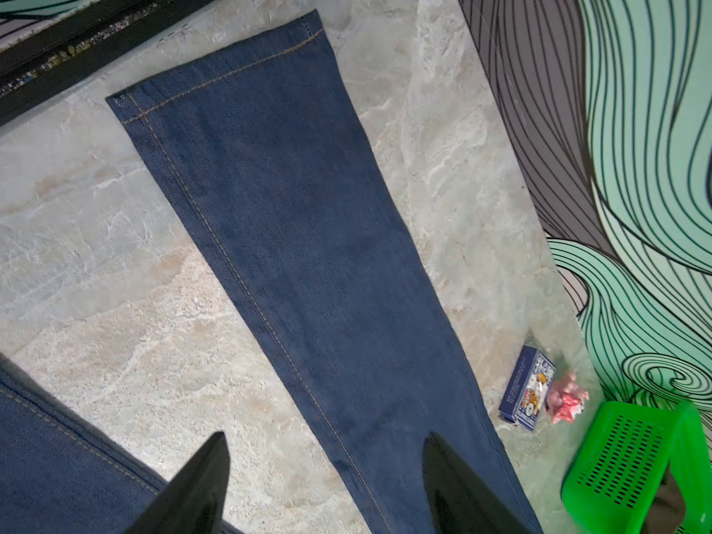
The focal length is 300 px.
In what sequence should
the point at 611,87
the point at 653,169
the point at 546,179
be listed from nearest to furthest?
the point at 611,87 < the point at 653,169 < the point at 546,179

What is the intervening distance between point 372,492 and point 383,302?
17.8cm

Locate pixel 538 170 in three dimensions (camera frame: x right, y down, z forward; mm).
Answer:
(234, -117, 420)

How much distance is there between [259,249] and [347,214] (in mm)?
84

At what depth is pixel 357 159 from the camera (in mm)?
267

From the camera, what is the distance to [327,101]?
0.815 feet

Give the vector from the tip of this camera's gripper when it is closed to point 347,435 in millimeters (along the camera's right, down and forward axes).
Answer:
(1, 94, 185)

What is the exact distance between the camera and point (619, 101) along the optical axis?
0.331 m

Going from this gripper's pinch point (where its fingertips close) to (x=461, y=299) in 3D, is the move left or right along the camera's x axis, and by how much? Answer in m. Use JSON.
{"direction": "right", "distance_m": 0.129}

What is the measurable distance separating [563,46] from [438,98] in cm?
13.2

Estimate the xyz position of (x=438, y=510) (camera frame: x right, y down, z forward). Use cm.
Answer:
(2.2, 6.2, 8.3)

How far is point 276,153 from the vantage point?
0.745 ft

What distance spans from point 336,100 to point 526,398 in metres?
0.402

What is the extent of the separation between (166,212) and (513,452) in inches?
19.94

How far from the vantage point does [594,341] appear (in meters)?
0.554

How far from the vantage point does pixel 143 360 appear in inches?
7.27

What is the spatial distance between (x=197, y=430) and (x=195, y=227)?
13.8 centimetres

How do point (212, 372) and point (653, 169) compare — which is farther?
point (653, 169)

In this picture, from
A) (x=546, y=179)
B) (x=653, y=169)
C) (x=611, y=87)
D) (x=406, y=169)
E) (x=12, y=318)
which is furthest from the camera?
(x=546, y=179)

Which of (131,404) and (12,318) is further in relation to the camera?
(131,404)

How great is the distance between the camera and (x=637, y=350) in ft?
1.699

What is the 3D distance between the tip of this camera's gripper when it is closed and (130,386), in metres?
0.166

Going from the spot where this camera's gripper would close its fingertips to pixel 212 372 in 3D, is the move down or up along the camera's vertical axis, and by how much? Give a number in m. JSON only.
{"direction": "down", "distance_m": 0.020}

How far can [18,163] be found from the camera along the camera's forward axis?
147 millimetres

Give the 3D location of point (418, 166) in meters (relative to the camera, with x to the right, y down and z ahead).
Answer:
(0.060, -0.093, 0.307)

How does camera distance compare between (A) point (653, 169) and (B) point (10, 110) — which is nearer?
(B) point (10, 110)

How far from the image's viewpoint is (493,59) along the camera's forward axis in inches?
14.38
